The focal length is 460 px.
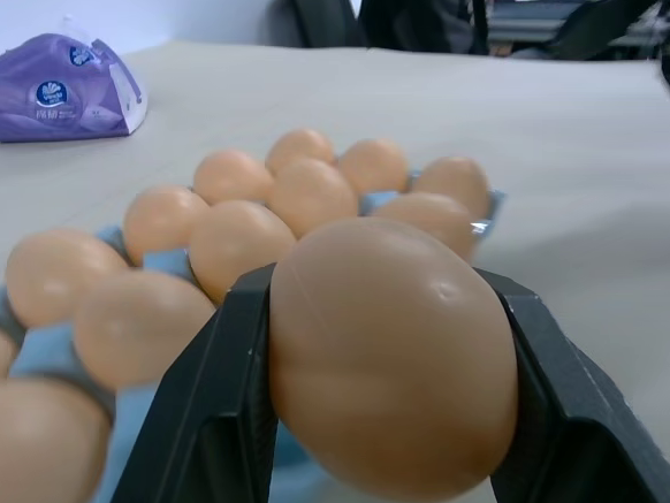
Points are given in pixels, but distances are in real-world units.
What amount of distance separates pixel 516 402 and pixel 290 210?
0.14 m

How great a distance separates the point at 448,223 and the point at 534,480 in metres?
0.15

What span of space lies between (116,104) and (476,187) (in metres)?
0.34

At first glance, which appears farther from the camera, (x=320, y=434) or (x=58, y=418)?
(x=58, y=418)

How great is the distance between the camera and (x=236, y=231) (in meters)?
0.16

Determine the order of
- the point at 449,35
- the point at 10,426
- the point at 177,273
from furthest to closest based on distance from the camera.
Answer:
the point at 449,35 → the point at 177,273 → the point at 10,426

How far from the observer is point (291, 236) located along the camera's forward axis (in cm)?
17.6

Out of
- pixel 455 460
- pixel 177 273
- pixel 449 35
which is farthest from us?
pixel 449 35

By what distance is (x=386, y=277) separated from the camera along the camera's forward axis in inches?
2.72

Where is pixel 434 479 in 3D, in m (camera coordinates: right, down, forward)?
(0.014, 0.032, 0.064)

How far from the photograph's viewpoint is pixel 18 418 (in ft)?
0.35

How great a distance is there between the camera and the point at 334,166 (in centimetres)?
24.0

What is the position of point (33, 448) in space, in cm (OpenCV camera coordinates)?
(-7.0, 4.6, 10.5)

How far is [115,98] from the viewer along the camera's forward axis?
411mm

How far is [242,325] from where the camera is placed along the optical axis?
0.07 meters

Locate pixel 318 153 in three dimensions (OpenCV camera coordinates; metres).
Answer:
(-0.009, -0.050, 0.232)

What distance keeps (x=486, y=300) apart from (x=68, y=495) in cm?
10.6

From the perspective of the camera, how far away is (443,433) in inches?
2.45

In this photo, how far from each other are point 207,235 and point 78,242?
0.164ft

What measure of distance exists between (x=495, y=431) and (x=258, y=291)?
0.139ft

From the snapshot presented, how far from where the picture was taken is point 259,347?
68 mm

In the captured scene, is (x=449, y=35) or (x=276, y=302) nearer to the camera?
(x=276, y=302)

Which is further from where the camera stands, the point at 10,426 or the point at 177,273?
the point at 177,273
